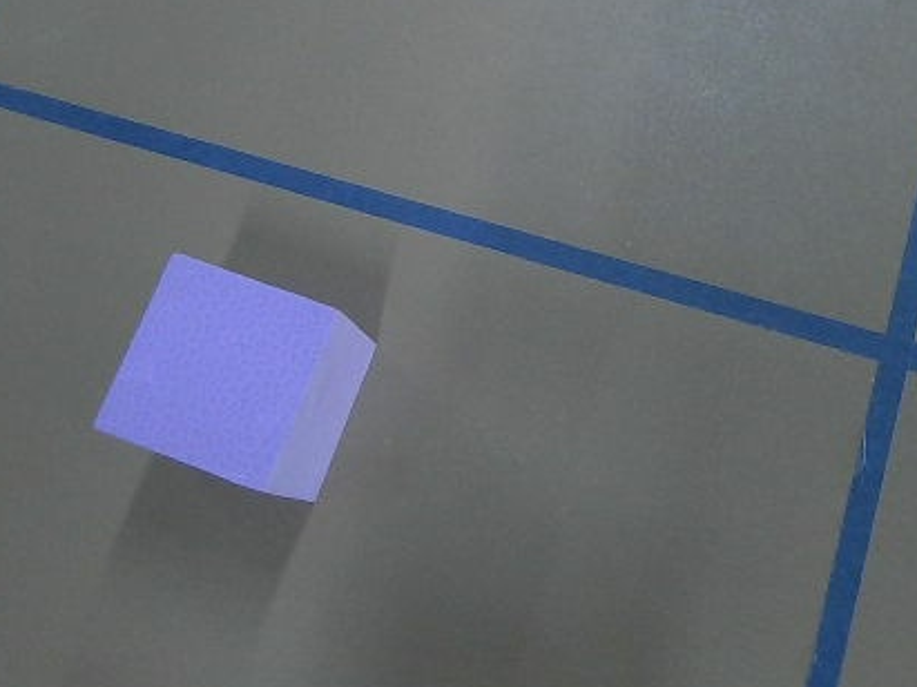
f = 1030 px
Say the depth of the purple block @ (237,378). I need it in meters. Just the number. 0.326
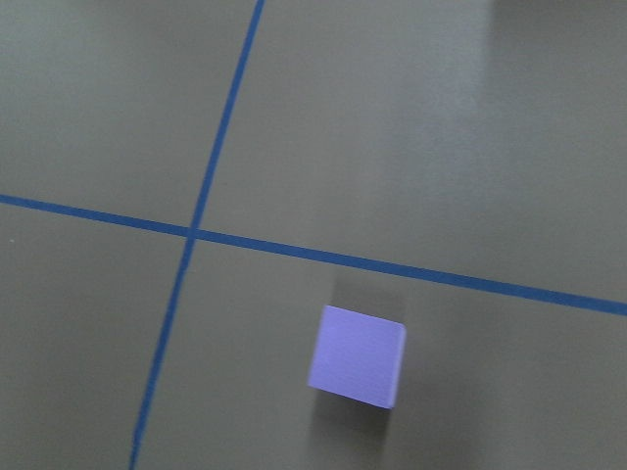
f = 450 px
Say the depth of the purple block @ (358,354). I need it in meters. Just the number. 0.333
